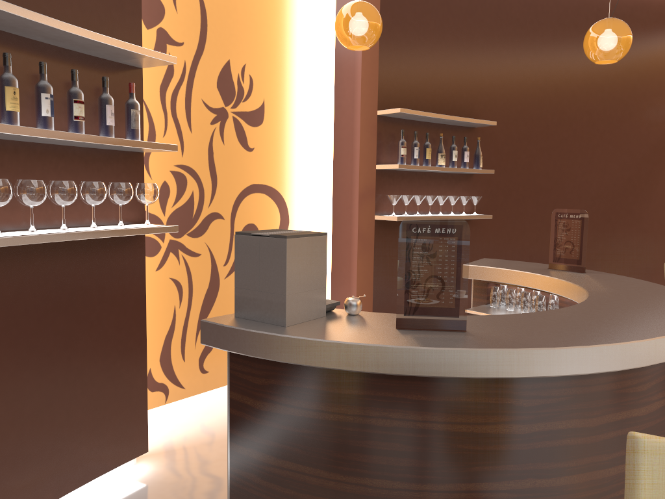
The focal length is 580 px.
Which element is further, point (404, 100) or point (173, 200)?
point (404, 100)

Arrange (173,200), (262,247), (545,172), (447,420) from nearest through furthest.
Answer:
(447,420), (262,247), (173,200), (545,172)

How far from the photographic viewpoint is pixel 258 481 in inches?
86.1

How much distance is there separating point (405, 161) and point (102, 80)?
2.69 metres

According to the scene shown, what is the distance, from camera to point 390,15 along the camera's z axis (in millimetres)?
4783

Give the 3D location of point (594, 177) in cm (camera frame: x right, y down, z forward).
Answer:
(287, -79, 631)

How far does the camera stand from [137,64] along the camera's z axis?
118 inches

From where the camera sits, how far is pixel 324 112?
17.7 feet

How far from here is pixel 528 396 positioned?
77.5 inches

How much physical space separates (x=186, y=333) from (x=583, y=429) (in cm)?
310

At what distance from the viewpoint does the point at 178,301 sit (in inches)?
170

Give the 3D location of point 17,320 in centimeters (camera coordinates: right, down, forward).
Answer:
(-138, 31, 252)

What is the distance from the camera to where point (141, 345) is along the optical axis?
3210 mm

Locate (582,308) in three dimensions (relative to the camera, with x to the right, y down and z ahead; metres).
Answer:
(1.12, 0.27, 2.58)

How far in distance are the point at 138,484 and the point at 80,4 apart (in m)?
2.47

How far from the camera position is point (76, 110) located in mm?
2569

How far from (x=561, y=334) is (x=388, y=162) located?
3.04 m

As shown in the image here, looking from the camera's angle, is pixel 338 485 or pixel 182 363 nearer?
pixel 338 485

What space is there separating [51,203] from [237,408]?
1.31 metres

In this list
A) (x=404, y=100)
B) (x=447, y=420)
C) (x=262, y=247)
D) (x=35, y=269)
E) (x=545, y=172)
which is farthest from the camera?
(x=545, y=172)

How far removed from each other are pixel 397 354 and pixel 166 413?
2.76 metres

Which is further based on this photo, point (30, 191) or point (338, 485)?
point (30, 191)

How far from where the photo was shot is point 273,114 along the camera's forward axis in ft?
16.1
